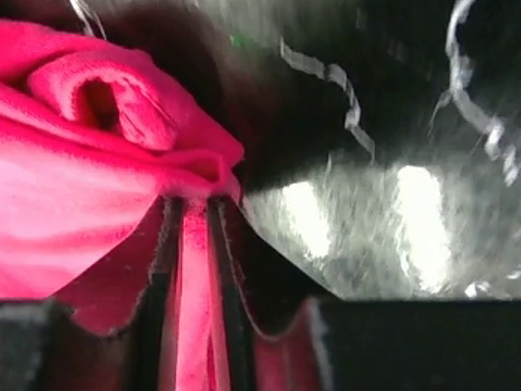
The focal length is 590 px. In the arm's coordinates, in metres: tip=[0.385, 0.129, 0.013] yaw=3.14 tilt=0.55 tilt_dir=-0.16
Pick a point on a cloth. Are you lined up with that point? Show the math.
Cloth: pixel (9, 148)
Spot straight below the gripper: (207, 182)
Offset right in the image ≈ -0.040 m
Offset up in the image ≈ 0.017 m
Image right, in the arm's axes = (cos(yaw), sin(yaw)) = (cos(3.14), sin(3.14)) = (-1.000, 0.002)
Image up, in the arm's axes = (-sin(yaw), cos(yaw)) = (-0.002, -1.000)
Move = offset right * image right + offset up * image up = -0.040 * (-1.000, 0.002) + 0.017 * (-0.002, -1.000) = (0.040, -0.017) m
Target = tip + move = (0.385, 0.129) + (0.040, -0.017) = (0.425, 0.112) m
Distance to move = sqrt(0.040^2 + (-0.017)^2) = 0.043 m
Lined up (within 0.02 m)? 0.043 >= 0.02, so no
